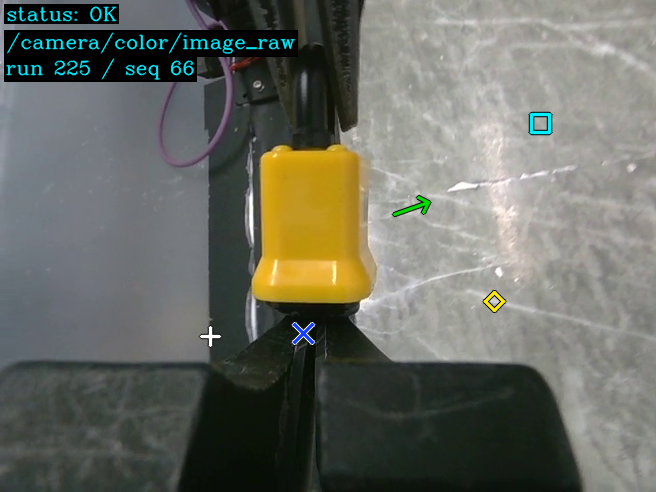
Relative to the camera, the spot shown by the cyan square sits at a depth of 375 millimeters.
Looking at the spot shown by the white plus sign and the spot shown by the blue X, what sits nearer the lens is the spot shown by the blue X.
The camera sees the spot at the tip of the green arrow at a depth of 388 millimeters.
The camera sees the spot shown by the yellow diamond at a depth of 349 millimeters.
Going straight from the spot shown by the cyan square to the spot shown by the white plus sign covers 385 millimeters.
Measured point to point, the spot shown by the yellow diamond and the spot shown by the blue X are 293 millimeters apart.
